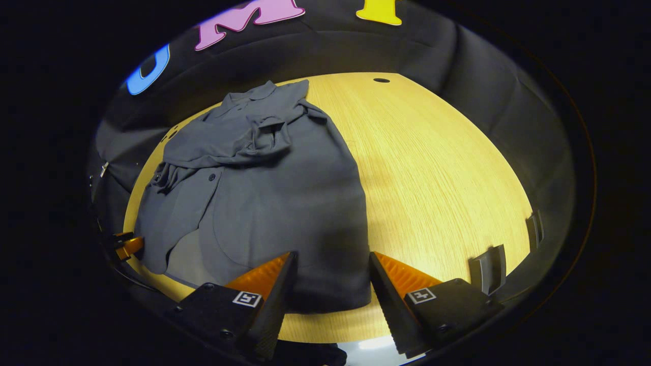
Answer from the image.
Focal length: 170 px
(1) Of pixel column 229, row 168 and pixel column 465, row 190, which is a longer way from the camera?
Solution: pixel column 229, row 168
(2) Work out how far pixel column 248, row 219 is from the camera's viewpoint. A rough figure will do.
Solution: 7 in
(3) Please report the distance between the lens and pixel column 215, row 91. A rough figure will do.
Solution: 16 in
(4) depth of pixel column 272, row 79
A rough figure will do.
Solution: 17 in
